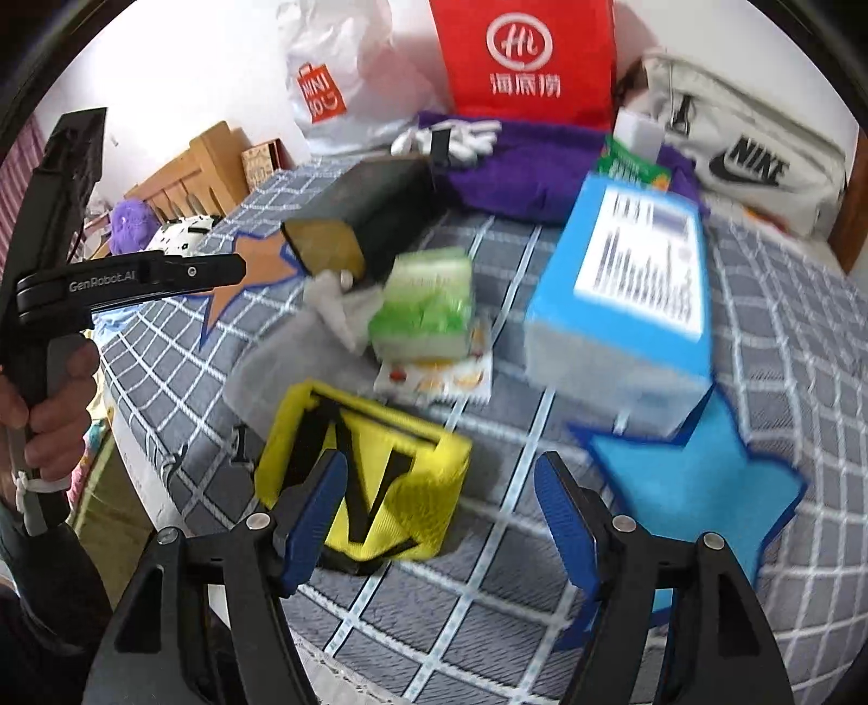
Query: Which is closest to the camera between the green packet at (x=619, y=162) and the green tissue pack at (x=423, y=319)? Reply in plain English.
Result: The green tissue pack is in front.
Query: How wide is the green tissue pack at (x=423, y=319) where the fingers would close on it in centimeters? Reply in plain English.
Result: Probably around 5.1 cm.
Query: Can you tell how far the yellow bag is from the camera in centimeters? Reply in plain English.
Result: Somewhere near 14.4 cm.
